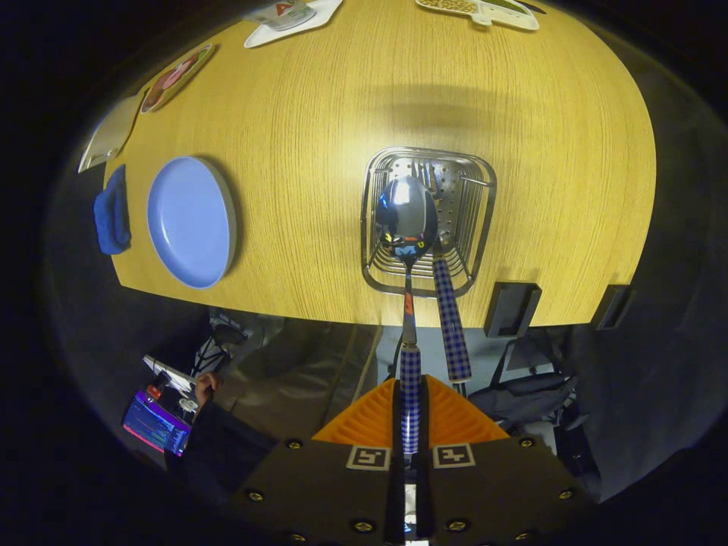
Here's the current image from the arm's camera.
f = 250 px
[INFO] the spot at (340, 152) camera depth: 0.226 metres
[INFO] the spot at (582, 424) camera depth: 0.416 metres
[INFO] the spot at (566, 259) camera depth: 0.217 metres
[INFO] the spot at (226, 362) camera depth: 1.367 metres
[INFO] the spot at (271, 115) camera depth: 0.217 metres
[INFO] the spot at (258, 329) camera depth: 1.358 metres
